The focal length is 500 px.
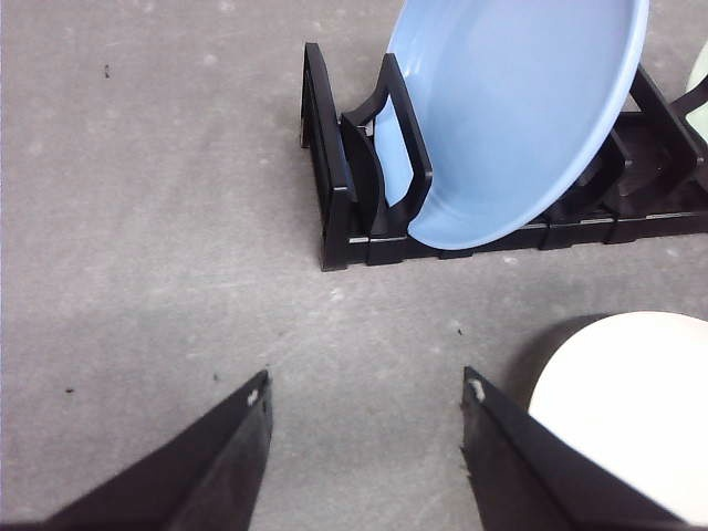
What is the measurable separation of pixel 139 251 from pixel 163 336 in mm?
61

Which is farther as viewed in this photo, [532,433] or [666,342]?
[666,342]

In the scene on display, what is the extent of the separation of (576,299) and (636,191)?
9.4 cm

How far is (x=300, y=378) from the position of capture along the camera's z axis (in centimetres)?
28.4

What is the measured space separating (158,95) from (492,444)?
37.6 centimetres

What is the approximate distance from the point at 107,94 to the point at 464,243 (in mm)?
290

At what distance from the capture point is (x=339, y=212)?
0.278 metres

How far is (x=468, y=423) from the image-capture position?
4.40 inches

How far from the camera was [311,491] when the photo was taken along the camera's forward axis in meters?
0.254

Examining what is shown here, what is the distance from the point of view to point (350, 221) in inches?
11.36

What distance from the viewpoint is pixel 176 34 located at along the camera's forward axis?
42.3cm

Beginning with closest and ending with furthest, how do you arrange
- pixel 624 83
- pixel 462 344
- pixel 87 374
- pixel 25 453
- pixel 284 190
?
1. pixel 624 83
2. pixel 25 453
3. pixel 87 374
4. pixel 462 344
5. pixel 284 190

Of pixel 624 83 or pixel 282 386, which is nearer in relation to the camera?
pixel 624 83

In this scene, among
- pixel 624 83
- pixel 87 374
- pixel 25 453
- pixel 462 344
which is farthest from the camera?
pixel 462 344

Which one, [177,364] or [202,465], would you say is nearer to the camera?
[202,465]

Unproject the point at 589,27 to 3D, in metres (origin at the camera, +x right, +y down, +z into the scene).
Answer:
(0.102, -0.111, 0.235)

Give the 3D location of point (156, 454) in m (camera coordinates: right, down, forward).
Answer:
(-0.036, 0.032, 0.085)

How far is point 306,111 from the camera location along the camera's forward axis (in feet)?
1.156

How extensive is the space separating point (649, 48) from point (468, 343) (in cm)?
40.3

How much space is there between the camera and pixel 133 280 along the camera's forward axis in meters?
0.300

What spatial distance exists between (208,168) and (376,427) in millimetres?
210

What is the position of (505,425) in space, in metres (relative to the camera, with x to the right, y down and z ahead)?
(0.026, 0.031, 0.096)

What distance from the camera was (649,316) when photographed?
1.015 ft
